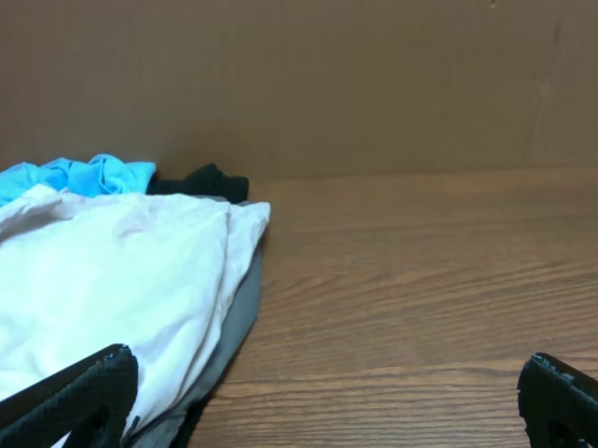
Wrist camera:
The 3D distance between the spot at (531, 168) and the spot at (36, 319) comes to twenty-six inches.
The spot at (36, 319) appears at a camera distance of twelve inches.
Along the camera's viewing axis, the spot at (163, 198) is eighteen inches out.
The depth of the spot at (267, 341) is thirteen inches.
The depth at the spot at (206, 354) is eleven inches.
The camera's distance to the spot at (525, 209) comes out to twenty inches.
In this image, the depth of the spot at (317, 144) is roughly twenty-three inches.
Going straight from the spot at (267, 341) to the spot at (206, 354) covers three inches.
